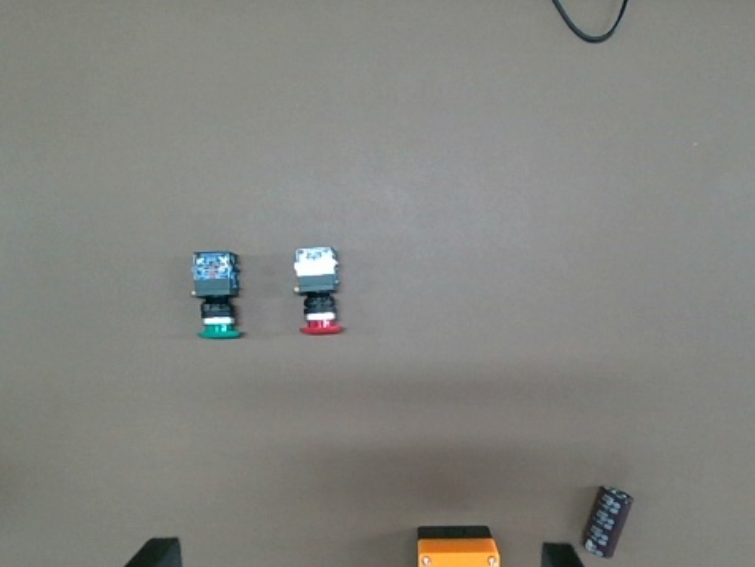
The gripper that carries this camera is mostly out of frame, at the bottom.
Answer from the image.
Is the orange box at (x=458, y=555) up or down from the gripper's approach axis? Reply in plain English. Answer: In gripper coordinates, pointing straight at the orange box at (x=458, y=555) requires the gripper to move down.
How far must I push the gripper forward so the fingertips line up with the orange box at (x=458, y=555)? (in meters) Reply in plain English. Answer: Moving straight along its axis, the tool tip reaches the level of the orange box at (x=458, y=555) after 0.364 m.
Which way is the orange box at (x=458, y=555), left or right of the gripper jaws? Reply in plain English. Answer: To line up with the orange box at (x=458, y=555), the gripper must shift right.
